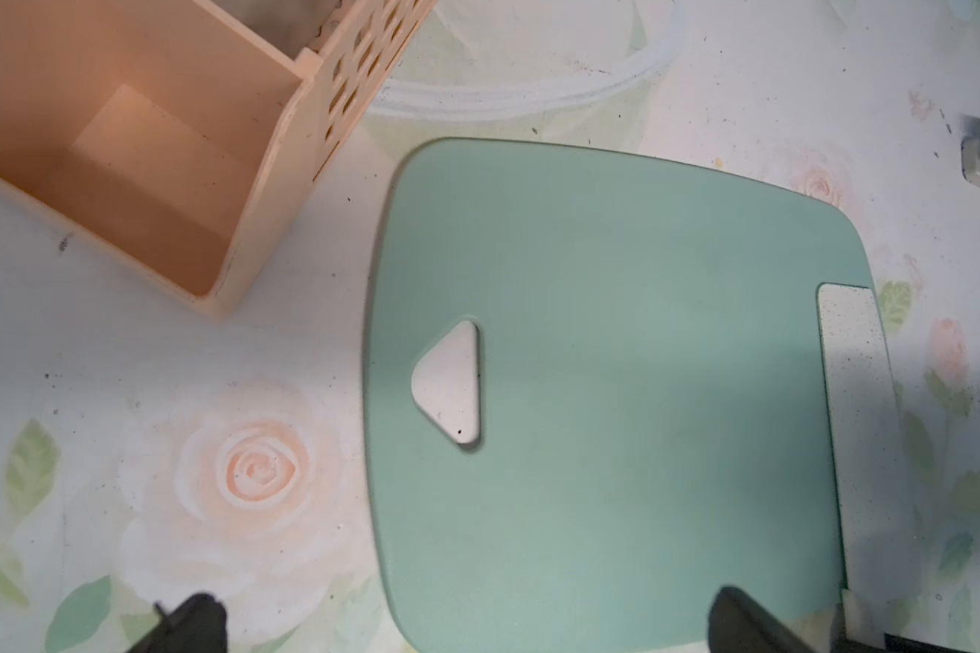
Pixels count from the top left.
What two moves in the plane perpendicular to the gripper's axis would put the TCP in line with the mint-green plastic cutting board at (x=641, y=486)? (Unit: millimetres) 90 mm to the right, then 113 mm down
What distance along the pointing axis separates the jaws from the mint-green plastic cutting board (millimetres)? approx. 131 mm
